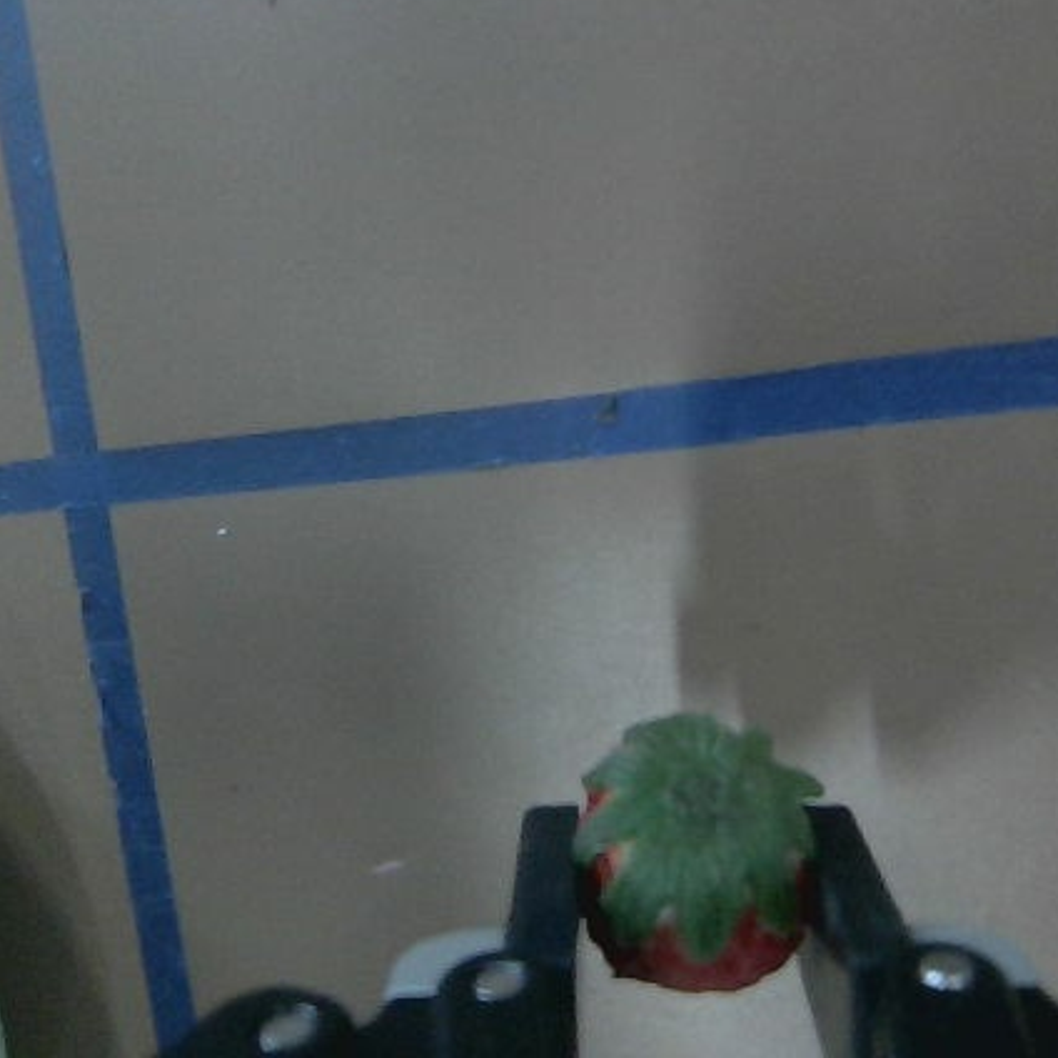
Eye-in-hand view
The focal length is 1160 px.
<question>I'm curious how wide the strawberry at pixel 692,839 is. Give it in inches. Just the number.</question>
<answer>1.1</answer>
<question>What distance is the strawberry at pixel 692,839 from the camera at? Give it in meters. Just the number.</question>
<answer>0.137</answer>
